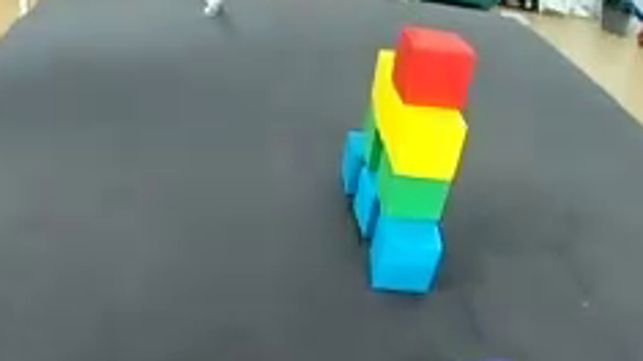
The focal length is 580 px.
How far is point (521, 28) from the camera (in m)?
0.751
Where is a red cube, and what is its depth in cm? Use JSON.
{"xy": [433, 64], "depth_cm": 25.3}
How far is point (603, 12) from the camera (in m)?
4.223
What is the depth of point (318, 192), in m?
0.360
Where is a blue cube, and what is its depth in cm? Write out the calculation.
Pixel: (409, 244)
Edges: (370, 254), (441, 254)
Size in the image = 441 - 370 = 71 px
Physical size ≈ 3.6 cm
Depth = focal length * physical size / size in the image = 580 * 3.6 / 71 = 29.4 cm
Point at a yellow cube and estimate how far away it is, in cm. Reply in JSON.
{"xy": [420, 135], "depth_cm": 26.0}
